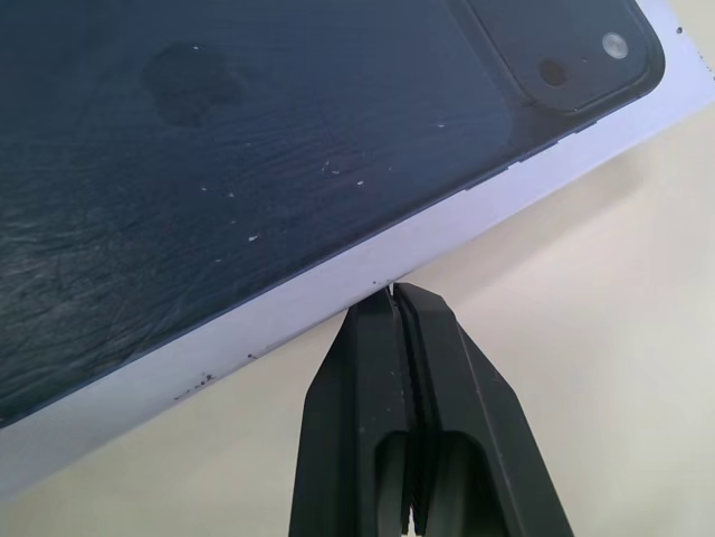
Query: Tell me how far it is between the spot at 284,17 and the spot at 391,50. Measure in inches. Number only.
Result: 0.9
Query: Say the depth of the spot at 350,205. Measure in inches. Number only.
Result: 3.4
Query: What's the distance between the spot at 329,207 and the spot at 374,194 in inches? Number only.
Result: 0.4
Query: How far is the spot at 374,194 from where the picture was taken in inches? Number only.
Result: 3.5
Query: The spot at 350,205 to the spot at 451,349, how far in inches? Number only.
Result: 1.4
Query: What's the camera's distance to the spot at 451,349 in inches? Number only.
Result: 2.8
